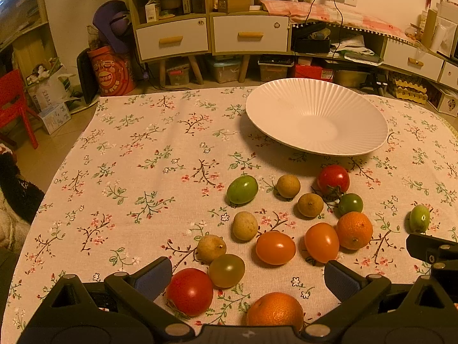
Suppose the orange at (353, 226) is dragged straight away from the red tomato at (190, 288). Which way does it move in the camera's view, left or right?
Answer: Right
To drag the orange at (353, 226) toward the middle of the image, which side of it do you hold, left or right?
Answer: Left
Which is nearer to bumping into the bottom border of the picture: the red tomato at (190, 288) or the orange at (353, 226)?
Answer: The red tomato
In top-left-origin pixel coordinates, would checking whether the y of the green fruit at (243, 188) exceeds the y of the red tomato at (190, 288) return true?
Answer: No
